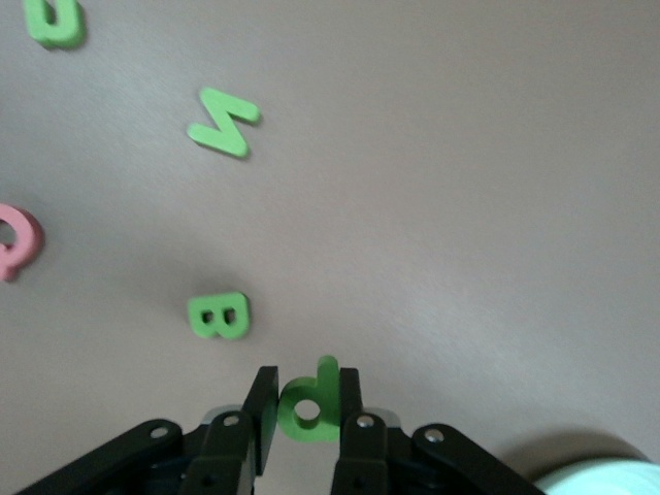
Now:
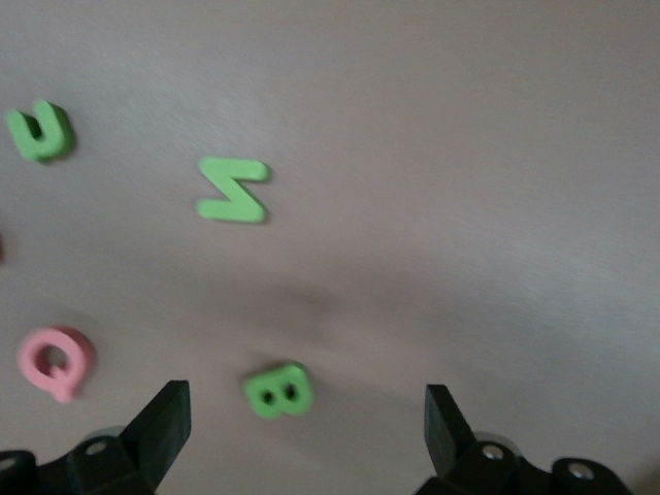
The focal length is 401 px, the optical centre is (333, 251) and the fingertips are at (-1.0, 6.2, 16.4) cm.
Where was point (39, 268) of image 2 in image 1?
[13, 147]
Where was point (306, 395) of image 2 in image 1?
[243, 322]
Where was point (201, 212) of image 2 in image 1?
[190, 134]
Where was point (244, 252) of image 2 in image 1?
[220, 180]
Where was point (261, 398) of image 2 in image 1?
[201, 317]
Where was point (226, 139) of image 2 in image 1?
[230, 78]
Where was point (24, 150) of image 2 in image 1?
[33, 29]
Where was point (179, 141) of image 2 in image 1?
[187, 67]
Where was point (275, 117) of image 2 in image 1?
[278, 72]
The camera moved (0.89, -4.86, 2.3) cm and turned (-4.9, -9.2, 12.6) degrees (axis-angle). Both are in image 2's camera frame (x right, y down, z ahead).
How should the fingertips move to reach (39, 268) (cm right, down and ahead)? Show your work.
Same point in image 1: (13, 147)
Lens distortion: small
Without the rotation = (13, 147) rotated by (4.9, 9.2, -12.6) degrees = (86, 183)
Shift in y = 183 - 268 = -85 px
Pixels from centre = 183 - 251 = -68 px
Depth = (focal length * move down - pixels from centre * move ahead) / shift = (401 * (-4.86) - (-68) * 2.3) / (-85) = (-1948.86 - (-156.4)) / (-85) = -1792.46 / (-85) = 21.1 cm
Right of the camera = (x - centre x) * depth / focal length = (39 - 333) * 21.1 / 401 = -15.5 cm
Down from the camera = (y - centre y) * depth / focal length = (268 - 251) * 21.1 / 401 = 0.9 cm
From the fingertips = (right, down, depth) - fingertips = (-15.5, 0.9, 21.1) - (-1.0, 6.2, 16.4) = (-14.5, -5.3, 4.7) cm
If I closed now, would that point be between the fingertips? no
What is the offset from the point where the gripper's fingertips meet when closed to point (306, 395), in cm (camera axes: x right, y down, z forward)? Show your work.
Same point in image 1: (243, 322)
Lens distortion: small
Without the rotation = (243, 322) rotated by (4.9, 9.2, -12.6) degrees = (322, 297)
Shift in y = 297 - 395 = -98 px
Pixels from centre = 297 - 251 = 46 px
Depth = (focal length * move down - pixels from centre * move ahead) / shift = (401 * (-4.86) - 46 * 2.3) / (-98) = (-1948.86 - 105.8) / (-98) = -2054.66 / (-98) = 21.0 cm
Right of the camera = (x - centre x) * depth / focal length = (306 - 333) * 21.0 / 401 = -1.4 cm
Down from the camera = (y - centre y) * depth / focal length = (395 - 251) * 21.0 / 401 = 7.5 cm
From the fingertips = (right, down, depth) - fingertips = (-1.4, 7.5, 21.0) - (-1.0, 6.2, 16.4) = (-0.4, 1.3, 4.6) cm
If I closed now, would that point be between the fingertips? no
